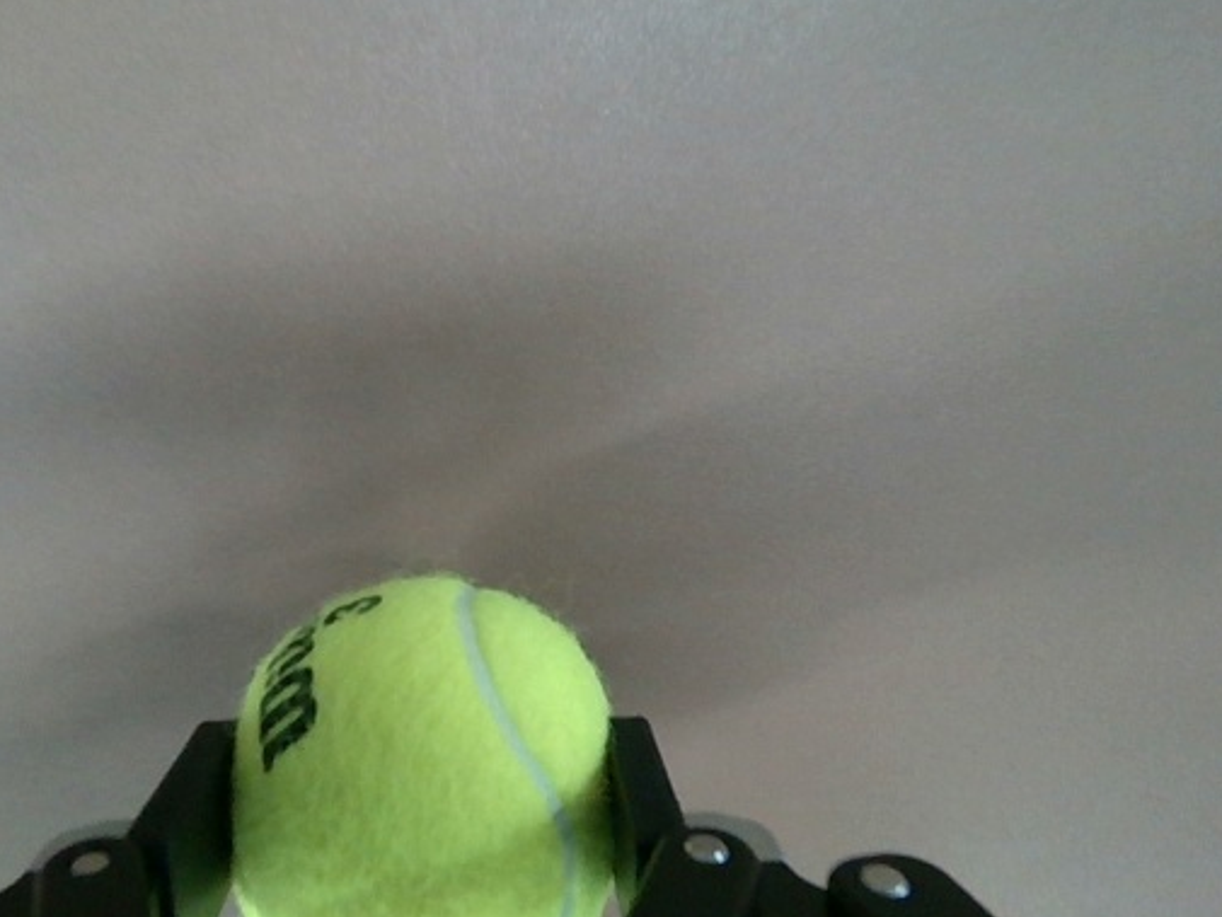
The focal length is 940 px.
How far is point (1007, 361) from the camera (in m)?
0.19
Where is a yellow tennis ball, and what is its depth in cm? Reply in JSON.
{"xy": [422, 843], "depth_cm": 12.2}
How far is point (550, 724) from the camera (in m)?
0.14
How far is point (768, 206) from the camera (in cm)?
18.4
